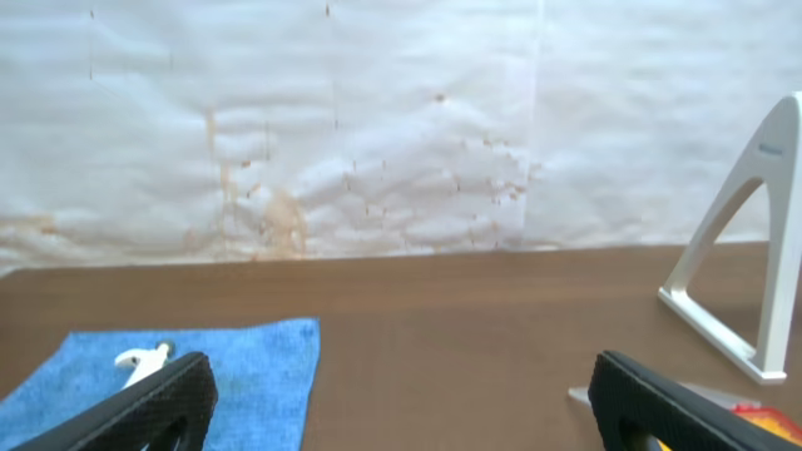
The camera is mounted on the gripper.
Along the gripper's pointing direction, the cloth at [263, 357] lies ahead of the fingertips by 0.25 meters.
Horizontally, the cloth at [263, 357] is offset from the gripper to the left.
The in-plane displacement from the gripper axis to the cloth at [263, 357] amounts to 0.16 meters left and 0.25 meters down.
